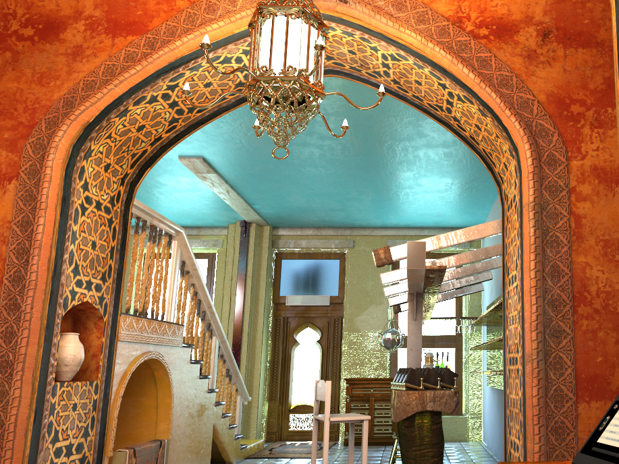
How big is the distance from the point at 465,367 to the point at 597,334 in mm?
7916

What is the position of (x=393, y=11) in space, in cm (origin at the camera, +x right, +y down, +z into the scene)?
(66, -180, 476)

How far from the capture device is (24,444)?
450 cm

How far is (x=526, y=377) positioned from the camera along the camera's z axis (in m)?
3.97

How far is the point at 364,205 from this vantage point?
35.2ft

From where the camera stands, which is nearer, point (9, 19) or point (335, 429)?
point (9, 19)

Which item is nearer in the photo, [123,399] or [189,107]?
[189,107]

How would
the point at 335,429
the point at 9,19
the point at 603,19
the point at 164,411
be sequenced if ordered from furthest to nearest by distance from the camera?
the point at 335,429 > the point at 164,411 > the point at 9,19 > the point at 603,19

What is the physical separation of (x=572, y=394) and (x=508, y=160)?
205 cm

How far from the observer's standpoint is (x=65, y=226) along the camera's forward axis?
501 centimetres

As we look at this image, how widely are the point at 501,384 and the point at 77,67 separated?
6833 mm

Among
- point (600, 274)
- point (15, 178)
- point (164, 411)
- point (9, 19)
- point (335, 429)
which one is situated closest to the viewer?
point (600, 274)

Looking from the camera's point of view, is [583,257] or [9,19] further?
[9,19]

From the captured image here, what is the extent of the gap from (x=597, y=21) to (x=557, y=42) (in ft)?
1.28

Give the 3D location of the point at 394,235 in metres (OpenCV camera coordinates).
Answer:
(1.80, 0.06, 12.21)

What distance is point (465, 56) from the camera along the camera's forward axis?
15.1ft

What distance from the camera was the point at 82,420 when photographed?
5.20 metres

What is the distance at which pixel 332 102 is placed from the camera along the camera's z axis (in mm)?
6759

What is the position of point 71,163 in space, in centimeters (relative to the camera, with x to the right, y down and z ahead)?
(-184, -53, 508)

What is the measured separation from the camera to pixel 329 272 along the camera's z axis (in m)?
12.5

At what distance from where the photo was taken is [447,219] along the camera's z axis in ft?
37.4

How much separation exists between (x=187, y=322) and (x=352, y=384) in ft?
14.9

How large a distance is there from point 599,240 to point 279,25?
274 centimetres
